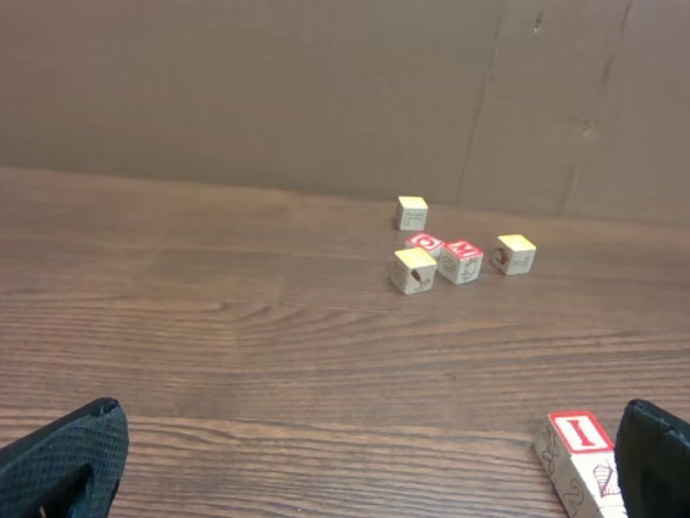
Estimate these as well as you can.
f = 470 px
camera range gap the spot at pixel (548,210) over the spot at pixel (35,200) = 9.9 cm
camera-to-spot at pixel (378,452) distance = 28.4 cm
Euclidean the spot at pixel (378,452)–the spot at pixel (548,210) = 47.0 cm
